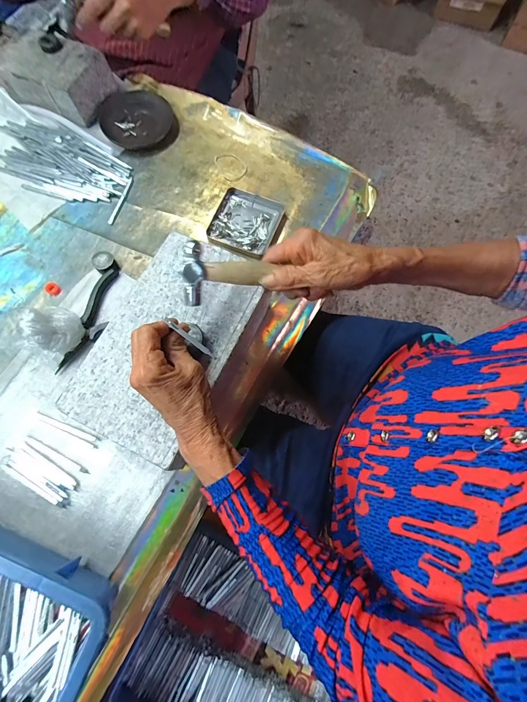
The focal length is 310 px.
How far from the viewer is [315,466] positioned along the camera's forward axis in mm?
443

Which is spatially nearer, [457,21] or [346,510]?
[346,510]

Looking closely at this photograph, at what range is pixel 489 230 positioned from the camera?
1.117 m

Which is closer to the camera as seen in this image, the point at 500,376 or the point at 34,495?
the point at 500,376

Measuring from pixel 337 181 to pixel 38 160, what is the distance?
496mm

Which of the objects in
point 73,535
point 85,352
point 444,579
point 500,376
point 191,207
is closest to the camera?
point 444,579

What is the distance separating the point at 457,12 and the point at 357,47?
1.769 feet

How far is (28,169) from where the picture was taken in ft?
1.696

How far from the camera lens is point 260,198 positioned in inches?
19.31

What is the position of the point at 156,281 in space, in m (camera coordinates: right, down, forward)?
(-0.127, -0.082, 0.370)

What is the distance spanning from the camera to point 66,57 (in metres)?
0.511

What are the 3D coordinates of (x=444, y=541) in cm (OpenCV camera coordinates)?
(11.4, 12.0, 19.7)

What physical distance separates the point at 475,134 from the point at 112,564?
1.743m

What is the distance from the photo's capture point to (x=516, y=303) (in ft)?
1.152

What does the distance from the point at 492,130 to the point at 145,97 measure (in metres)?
1.387

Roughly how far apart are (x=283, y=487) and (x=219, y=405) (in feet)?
0.526

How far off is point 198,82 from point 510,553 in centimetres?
95.1

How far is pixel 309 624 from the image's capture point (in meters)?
0.236

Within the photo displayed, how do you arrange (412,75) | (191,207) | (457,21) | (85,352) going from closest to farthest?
(85,352) → (191,207) → (412,75) → (457,21)

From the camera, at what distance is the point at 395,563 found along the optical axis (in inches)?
9.38

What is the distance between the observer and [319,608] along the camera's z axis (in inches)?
9.36

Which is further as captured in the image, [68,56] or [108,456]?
[68,56]

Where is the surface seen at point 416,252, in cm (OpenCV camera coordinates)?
(14.5, -9.3, 29.6)
